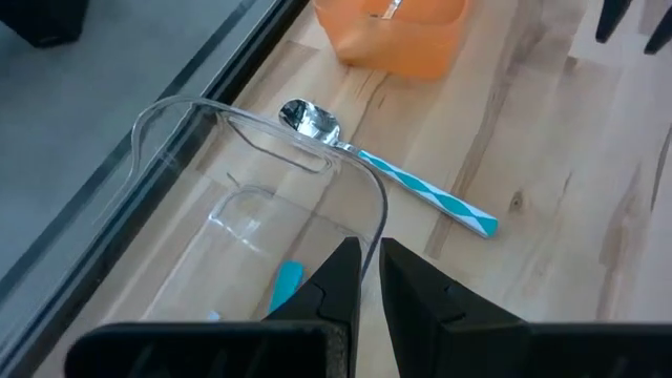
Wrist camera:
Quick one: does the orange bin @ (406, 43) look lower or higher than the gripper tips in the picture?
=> higher
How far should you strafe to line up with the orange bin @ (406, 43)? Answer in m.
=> 0.045 m right
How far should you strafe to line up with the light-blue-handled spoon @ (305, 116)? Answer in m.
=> 0.040 m left
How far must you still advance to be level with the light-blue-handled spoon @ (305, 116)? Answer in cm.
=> roughly 20.2 cm
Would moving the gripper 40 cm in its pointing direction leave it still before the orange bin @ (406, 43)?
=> nope
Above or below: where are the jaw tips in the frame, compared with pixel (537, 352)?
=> above
